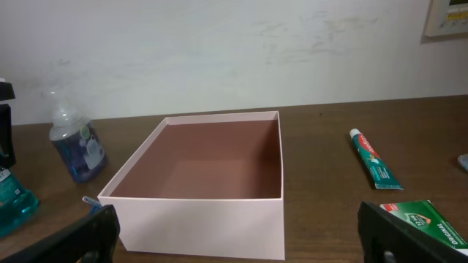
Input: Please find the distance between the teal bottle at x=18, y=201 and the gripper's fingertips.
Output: That's about 41.6 cm.
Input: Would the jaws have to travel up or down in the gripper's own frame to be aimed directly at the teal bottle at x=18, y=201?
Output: Move the gripper down.
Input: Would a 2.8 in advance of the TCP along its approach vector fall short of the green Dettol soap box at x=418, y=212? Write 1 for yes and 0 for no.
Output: 1
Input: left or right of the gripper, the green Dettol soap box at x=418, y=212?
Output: I'm going with right.
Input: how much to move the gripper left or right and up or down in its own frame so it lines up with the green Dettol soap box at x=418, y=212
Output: You'd move 20.1 cm right and 11.5 cm down.
